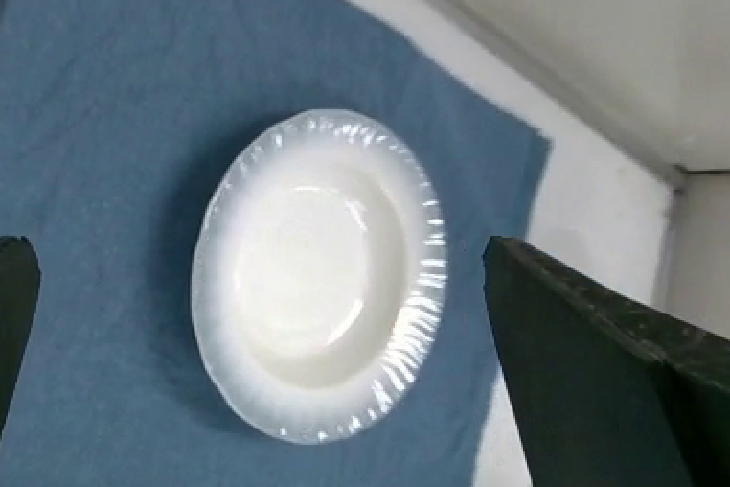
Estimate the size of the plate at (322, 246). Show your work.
Physical size ≈ 20.4 cm
Edges: (319, 112), (319, 441)
Size in pixels = 441 − 112 = 329 px
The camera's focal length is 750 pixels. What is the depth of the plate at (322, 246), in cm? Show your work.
Distance = focal length × physical size ÷ size in pixels = 750 × 20.4 ÷ 329 = 46.5 cm
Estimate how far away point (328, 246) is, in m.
0.505
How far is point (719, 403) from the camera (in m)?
0.070
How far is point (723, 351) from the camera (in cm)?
8.7
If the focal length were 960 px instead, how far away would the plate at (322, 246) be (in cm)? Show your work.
Distance = focal length × physical size ÷ size in pixels = 960 × 20.4 ÷ 329 = 59.5 cm
